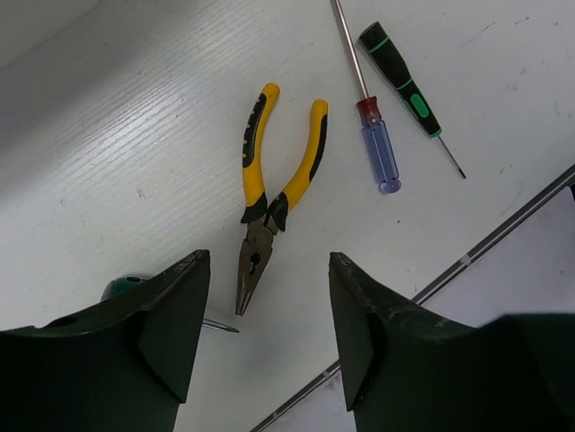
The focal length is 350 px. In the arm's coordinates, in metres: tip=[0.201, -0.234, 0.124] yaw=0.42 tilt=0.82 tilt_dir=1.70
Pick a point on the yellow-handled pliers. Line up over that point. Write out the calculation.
Yellow-handled pliers: pixel (264, 220)
Going straight down, the gripper lands at: (229, 225)
Gap right in the picture ~ 0.024 m
Gap up in the picture ~ 0.004 m
Picture right, in the arm's axes = (cos(yaw), sin(yaw)) = (cos(0.42), sin(0.42)) = (0.913, 0.408)
Picture up, in the arm's axes = (-sin(yaw), cos(yaw)) = (-0.408, 0.913)
Move = gap right * picture right + gap up * picture up = 0.024 * (0.913, 0.408) + 0.004 * (-0.408, 0.913) = (0.020, 0.013) m
New position = tip + move = (0.201, -0.234) + (0.020, 0.013) = (0.221, -0.221) m
Distance to move = sqrt(0.020**2 + 0.013**2) = 0.024 m
Lined up already (within 0.02 m)? 0.024 >= 0.02, so no
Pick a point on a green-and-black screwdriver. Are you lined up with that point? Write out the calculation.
Green-and-black screwdriver: pixel (374, 40)
Going straight down, the gripper lands at: (229, 225)
Gap right in the picture ~ 0.102 m
Gap up in the picture ~ 0.132 m
Picture right, in the arm's axes = (cos(yaw), sin(yaw)) = (cos(0.42), sin(0.42)) = (0.913, 0.408)
Picture up, in the arm's axes = (-sin(yaw), cos(yaw)) = (-0.408, 0.913)
Move = gap right * picture right + gap up * picture up = 0.102 * (0.913, 0.408) + 0.132 * (-0.408, 0.913) = (0.039, 0.162) m
New position = tip + move = (0.201, -0.234) + (0.039, 0.162) = (0.240, -0.072) m
Distance to move = sqrt(0.039**2 + 0.162**2) = 0.167 m
Lined up (within 0.02 m)? 0.167 >= 0.02, so no
